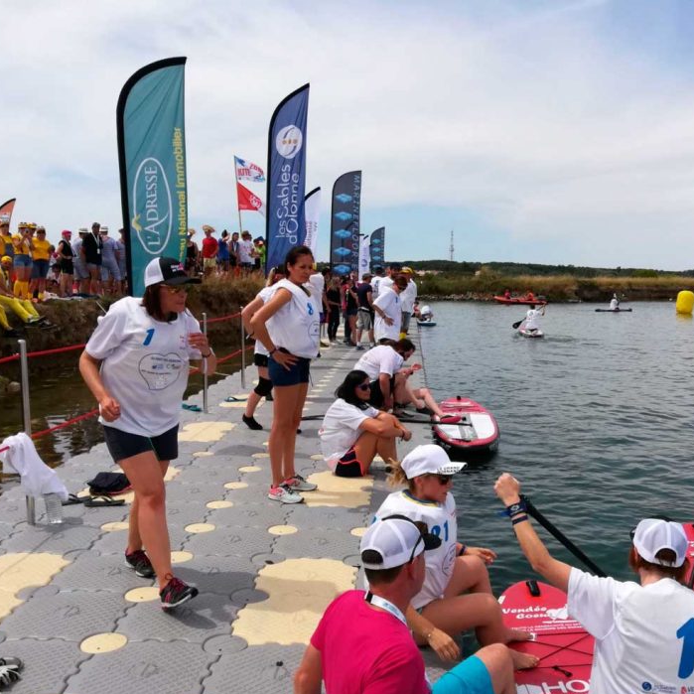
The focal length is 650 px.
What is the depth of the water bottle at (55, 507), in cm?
502.7
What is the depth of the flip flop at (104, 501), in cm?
547.7
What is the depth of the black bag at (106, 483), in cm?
569.1
